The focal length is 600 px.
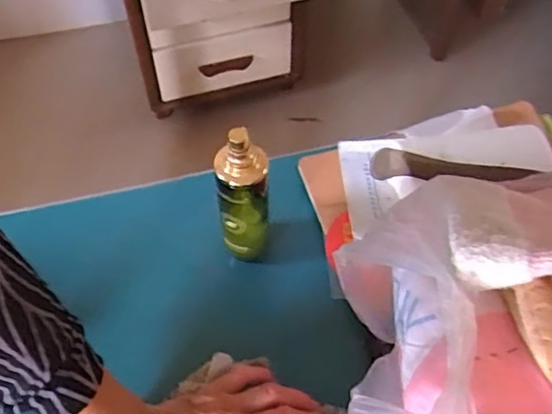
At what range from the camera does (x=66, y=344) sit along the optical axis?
1.304 ft

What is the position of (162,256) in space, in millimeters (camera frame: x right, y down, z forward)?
(-113, 50, 594)

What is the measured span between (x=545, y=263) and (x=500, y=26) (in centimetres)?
169.8

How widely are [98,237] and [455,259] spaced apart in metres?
0.429

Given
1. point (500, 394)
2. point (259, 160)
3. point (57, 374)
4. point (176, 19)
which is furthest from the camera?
point (176, 19)

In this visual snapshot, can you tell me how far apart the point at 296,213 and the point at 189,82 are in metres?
0.906

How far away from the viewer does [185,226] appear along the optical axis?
607 millimetres

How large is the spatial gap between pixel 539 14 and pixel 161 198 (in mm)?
1436

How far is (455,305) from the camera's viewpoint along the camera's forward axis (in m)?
0.247

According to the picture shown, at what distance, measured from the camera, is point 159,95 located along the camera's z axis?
4.764ft

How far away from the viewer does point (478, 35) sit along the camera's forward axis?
180.4 cm

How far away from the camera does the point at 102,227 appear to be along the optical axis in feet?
1.993

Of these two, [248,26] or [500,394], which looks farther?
[248,26]

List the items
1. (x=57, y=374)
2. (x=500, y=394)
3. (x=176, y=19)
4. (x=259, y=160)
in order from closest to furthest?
(x=500, y=394) → (x=57, y=374) → (x=259, y=160) → (x=176, y=19)

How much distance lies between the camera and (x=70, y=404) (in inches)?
15.76

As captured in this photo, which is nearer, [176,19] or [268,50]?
[176,19]

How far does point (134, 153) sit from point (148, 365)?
44.04 inches

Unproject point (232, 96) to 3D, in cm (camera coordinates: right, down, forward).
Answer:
(-11.2, -28.4, 152.7)

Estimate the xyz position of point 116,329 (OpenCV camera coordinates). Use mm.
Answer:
(-149, 114, 553)

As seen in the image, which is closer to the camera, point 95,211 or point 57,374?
point 57,374

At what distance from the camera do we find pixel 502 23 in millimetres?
1771

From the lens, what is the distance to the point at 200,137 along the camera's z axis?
154.1 cm

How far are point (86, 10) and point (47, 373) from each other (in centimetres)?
146.8
